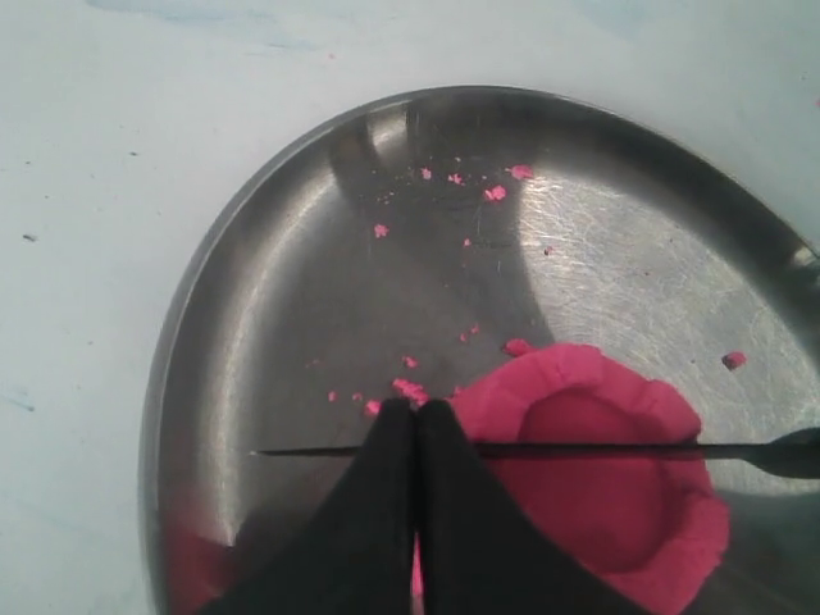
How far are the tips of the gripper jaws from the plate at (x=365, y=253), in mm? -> 92 millimeters
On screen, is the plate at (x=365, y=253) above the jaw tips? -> yes
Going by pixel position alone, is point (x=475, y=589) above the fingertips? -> no
